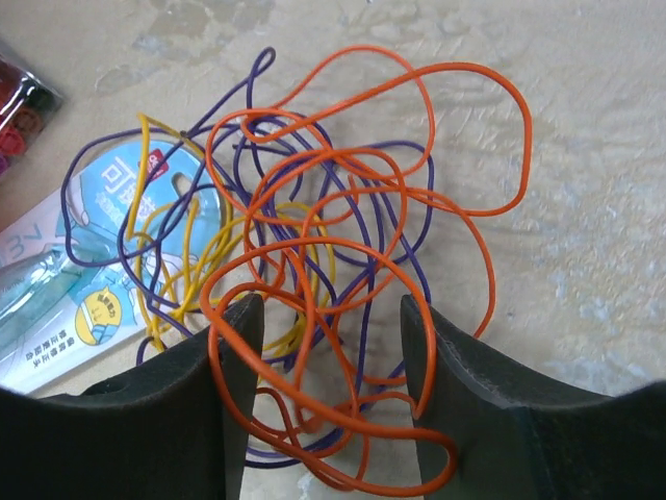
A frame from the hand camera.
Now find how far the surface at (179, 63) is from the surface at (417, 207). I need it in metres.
0.128
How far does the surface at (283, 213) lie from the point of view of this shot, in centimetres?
17.6
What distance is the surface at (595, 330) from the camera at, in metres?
0.145
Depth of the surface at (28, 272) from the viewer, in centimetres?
18.6
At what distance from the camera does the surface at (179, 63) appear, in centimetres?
20.6
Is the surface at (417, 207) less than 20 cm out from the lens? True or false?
True.
